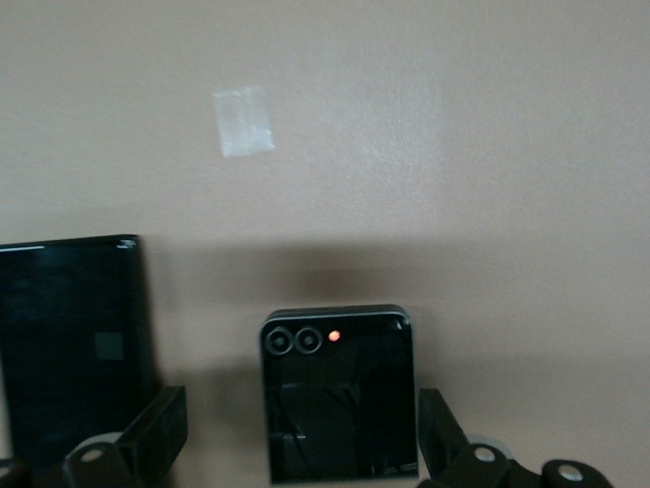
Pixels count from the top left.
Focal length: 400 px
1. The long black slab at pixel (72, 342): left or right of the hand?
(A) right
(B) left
B
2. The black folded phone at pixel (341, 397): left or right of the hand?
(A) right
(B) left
A
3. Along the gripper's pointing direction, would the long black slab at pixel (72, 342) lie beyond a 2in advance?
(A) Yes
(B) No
B
